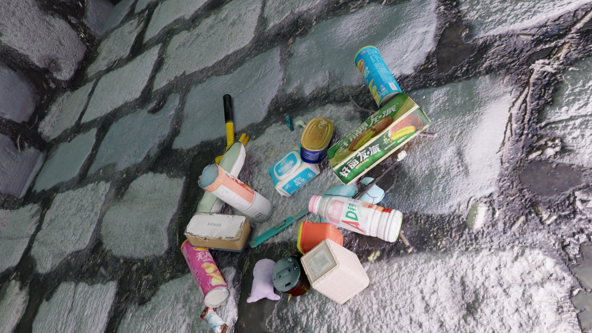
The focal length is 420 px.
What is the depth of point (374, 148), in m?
0.961
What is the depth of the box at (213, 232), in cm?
114.4
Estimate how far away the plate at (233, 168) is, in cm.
127.1
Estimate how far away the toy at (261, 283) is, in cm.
102.3
